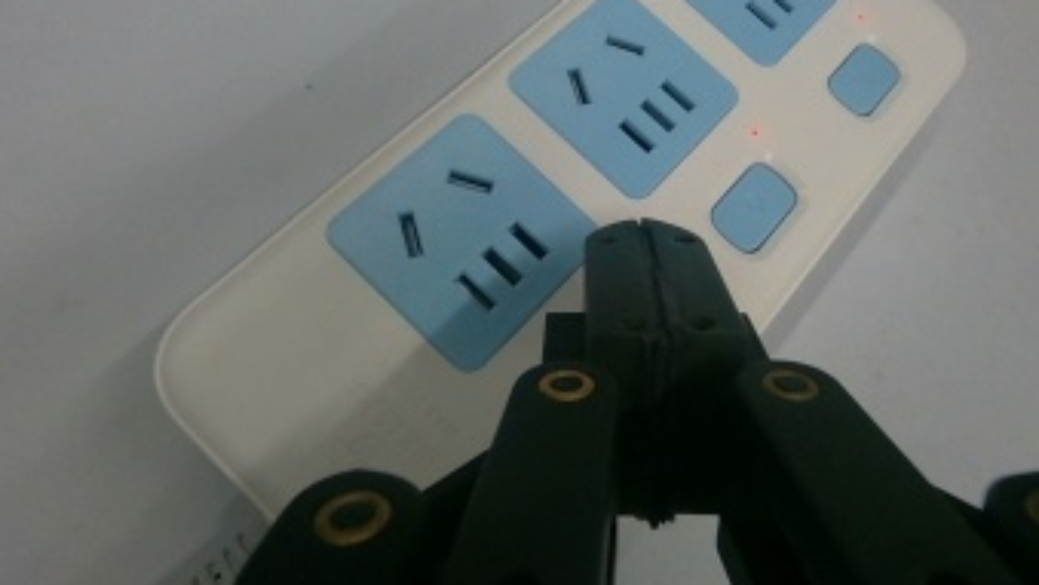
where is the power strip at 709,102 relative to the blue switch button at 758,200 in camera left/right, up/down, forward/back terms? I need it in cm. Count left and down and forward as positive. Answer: 0.9, -1.9, 0.4
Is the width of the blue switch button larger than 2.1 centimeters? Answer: nope
